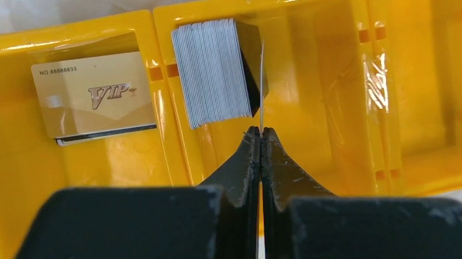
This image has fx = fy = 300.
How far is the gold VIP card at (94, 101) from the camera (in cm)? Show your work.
Physical size ≈ 5.9 cm
Opposite edges: (86, 58), (101, 136)
Size in pixels = √((101 − 86)² + (136 − 58)²) = 79 px
Distance = focal length × physical size ÷ size in pixels = 300 × 5.9 ÷ 79 = 22.4 cm
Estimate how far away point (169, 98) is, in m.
0.168
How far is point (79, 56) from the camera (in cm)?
21.6
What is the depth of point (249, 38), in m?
0.185
